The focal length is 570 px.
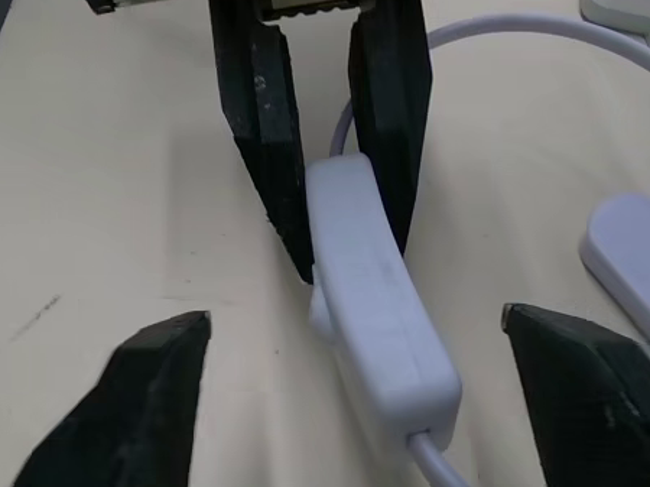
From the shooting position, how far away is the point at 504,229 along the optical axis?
20.4 centimetres

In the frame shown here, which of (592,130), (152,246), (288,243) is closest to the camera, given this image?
(288,243)

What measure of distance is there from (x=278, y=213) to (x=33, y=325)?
0.316ft

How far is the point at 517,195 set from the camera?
0.21 meters

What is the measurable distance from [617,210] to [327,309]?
0.446 ft

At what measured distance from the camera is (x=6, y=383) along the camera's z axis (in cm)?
16.0

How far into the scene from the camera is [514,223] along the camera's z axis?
0.21 metres

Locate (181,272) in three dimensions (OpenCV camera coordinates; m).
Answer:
(-0.047, 0.010, 0.185)

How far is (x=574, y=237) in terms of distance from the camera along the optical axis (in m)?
0.20

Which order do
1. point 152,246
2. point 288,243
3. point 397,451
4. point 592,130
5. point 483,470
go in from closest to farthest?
point 397,451
point 288,243
point 483,470
point 152,246
point 592,130

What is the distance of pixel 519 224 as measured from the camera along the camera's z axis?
0.21 m

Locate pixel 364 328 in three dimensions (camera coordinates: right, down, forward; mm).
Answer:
(7, 14, 96)

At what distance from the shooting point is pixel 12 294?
17.6 cm

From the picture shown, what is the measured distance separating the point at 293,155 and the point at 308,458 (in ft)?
0.28

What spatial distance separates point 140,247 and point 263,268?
42 millimetres

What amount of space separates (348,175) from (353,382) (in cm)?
4.4

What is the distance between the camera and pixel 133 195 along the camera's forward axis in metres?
0.20

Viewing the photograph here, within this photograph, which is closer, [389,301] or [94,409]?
[94,409]

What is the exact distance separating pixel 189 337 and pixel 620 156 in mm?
204

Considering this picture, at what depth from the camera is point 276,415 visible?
16.1 centimetres

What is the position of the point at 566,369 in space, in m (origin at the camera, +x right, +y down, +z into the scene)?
(0.034, 0.018, 0.080)

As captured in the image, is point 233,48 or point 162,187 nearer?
point 233,48

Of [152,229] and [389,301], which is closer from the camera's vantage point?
[389,301]
